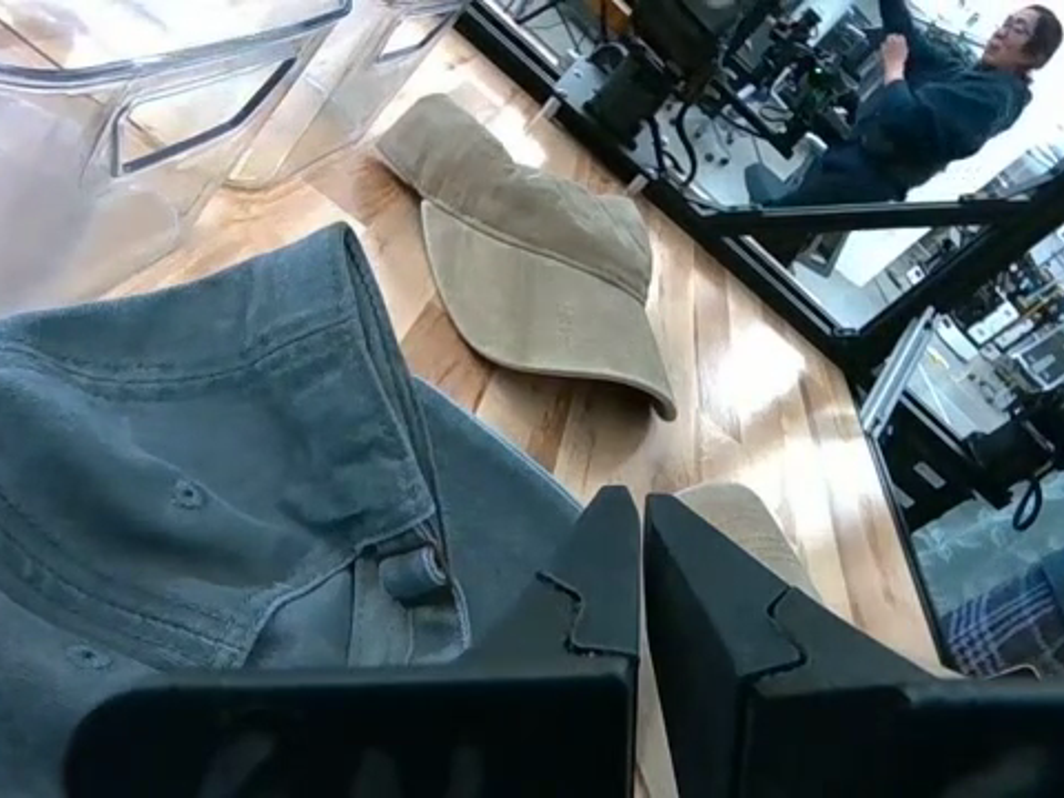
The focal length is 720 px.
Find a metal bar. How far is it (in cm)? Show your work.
Location: (969, 211)
Opposite edges: (706, 223), (1027, 210)
Span in pixels = sqrt((1027 - 706)^2 + (223 - 210)^2) = 321 px
Physical span: about 30.8 cm
Distance from the camera = focal length * physical span / span in pixels = 720 * 30.8 / 321 = 69.1 cm
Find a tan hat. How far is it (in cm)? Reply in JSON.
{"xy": [539, 244], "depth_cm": 42.0}
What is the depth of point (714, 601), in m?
0.07
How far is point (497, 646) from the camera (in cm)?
6.1
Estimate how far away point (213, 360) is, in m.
0.19
